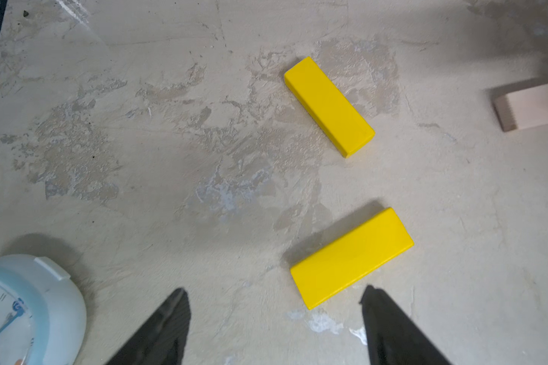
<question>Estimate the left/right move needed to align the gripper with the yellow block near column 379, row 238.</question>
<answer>Right by 7.2 cm.</answer>
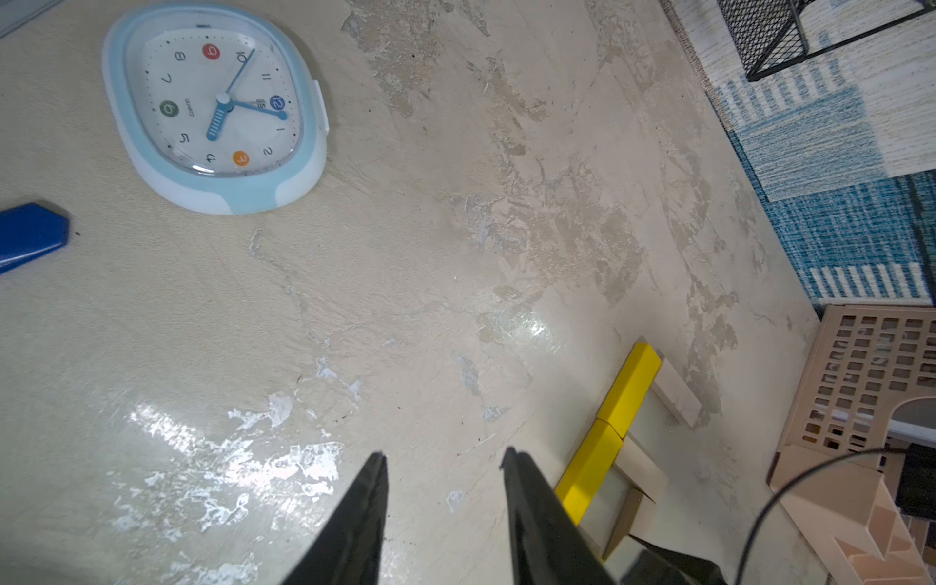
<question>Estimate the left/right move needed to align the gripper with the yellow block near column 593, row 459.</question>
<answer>Right by 13.2 cm.</answer>
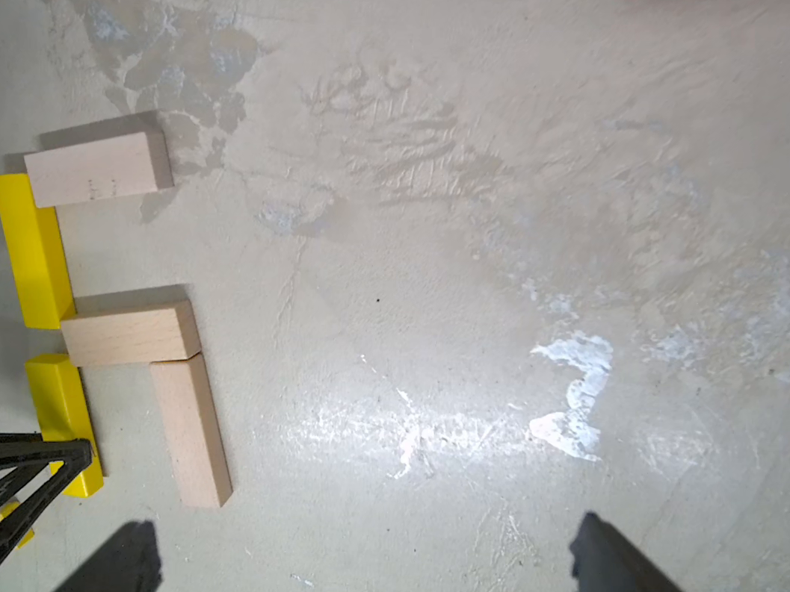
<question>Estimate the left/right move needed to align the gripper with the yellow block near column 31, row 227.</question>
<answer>Left by 20.1 cm.</answer>
